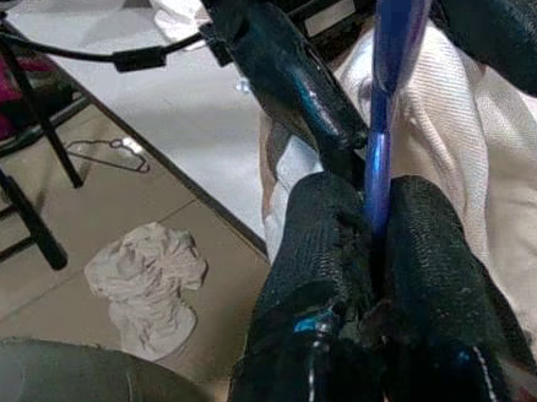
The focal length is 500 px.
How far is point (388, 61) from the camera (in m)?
0.073
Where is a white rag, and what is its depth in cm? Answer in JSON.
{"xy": [140, 272], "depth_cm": 112.7}
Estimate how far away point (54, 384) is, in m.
0.399
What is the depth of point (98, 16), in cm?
61.6
